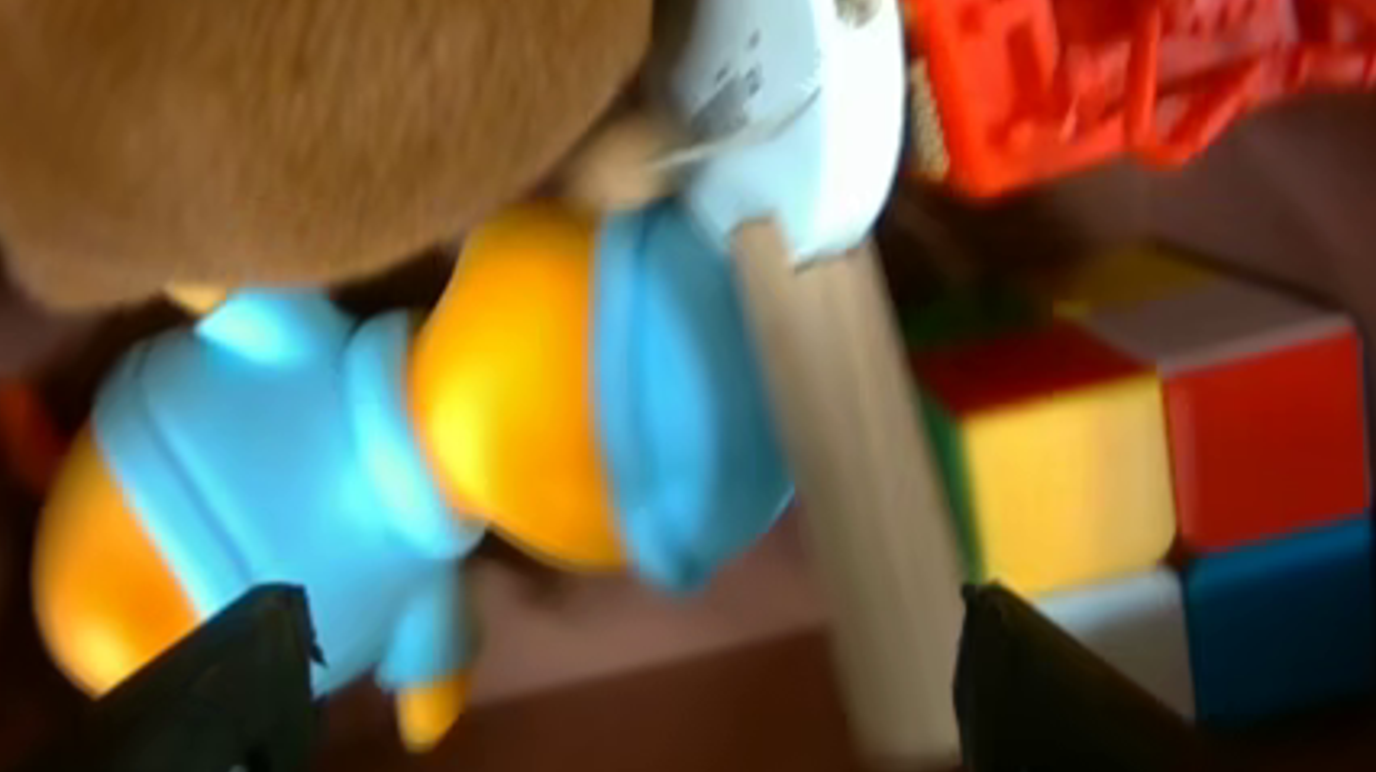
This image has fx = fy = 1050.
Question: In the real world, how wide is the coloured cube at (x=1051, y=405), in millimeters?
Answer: 24 millimeters

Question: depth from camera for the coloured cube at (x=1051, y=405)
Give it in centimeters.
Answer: 11.9 centimeters

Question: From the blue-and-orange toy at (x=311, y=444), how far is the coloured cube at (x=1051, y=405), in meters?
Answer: 0.087 meters

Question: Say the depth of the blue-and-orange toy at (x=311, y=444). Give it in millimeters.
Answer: 127 millimeters

